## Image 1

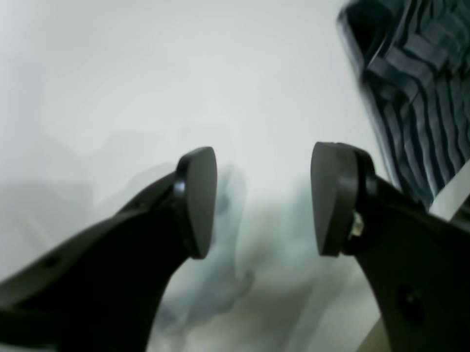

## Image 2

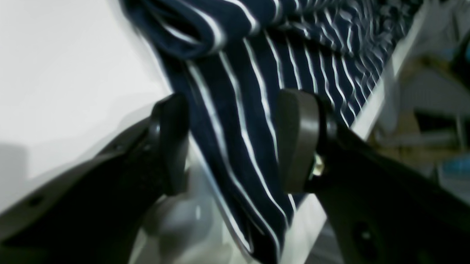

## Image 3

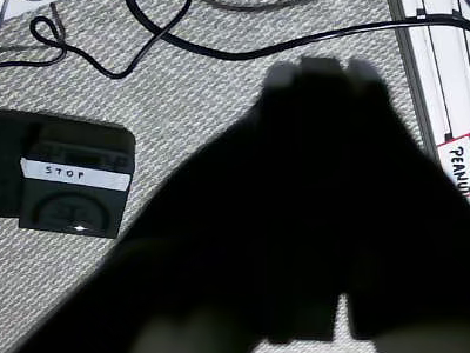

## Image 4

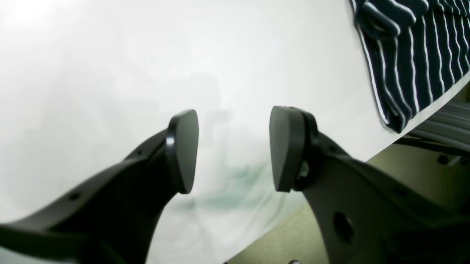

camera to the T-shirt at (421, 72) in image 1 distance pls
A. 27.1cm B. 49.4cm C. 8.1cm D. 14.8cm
A
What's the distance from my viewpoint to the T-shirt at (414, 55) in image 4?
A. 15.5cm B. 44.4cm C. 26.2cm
C
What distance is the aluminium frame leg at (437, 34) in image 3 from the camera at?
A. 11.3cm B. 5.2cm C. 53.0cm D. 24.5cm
C
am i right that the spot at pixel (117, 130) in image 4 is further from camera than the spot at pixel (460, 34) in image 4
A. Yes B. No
B
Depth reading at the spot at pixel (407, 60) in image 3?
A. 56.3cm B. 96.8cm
A
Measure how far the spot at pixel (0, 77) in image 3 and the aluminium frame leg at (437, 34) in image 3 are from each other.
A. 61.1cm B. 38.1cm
B
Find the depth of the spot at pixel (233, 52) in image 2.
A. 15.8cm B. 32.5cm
A
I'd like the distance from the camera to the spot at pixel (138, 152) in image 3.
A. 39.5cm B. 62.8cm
B
